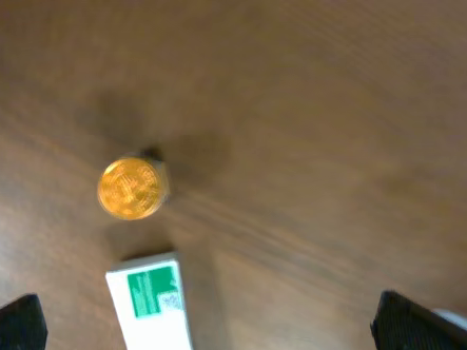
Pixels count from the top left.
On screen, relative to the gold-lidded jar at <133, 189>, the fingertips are lower.
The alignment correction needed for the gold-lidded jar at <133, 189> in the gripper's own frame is 5.0 centimetres left and 2.2 centimetres down.
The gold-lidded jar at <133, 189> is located 13.4 centimetres from the end effector's fingertips.
